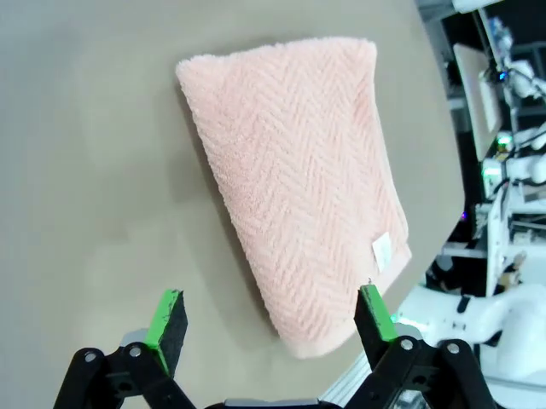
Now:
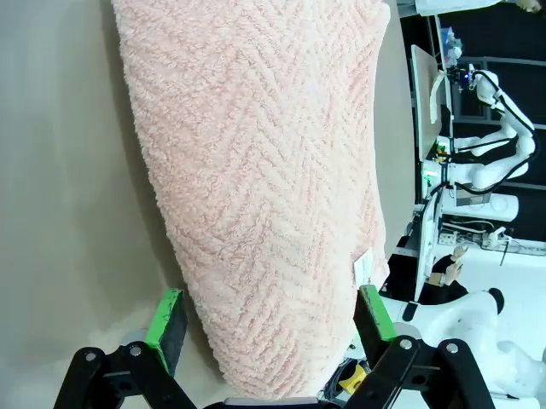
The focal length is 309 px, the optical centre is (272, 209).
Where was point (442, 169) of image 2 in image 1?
[501, 166]
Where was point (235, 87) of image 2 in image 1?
[259, 136]
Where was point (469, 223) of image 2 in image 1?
[540, 220]
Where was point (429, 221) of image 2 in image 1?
[495, 220]
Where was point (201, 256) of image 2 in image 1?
[250, 231]
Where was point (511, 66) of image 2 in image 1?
out of view
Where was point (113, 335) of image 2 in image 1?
[198, 287]
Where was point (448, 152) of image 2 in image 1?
[509, 149]
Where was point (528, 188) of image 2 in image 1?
out of view
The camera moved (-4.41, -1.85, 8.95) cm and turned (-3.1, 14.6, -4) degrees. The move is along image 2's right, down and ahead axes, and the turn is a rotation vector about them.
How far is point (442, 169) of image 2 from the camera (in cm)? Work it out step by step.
Match in image 1: (501, 166)
Lens distortion: too large to triangulate
Depth by eye ≈ 148.0 cm
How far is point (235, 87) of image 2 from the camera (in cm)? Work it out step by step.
Match in image 1: (259, 136)
Lens distortion: too large to triangulate
Depth by eye ≈ 11.7 cm
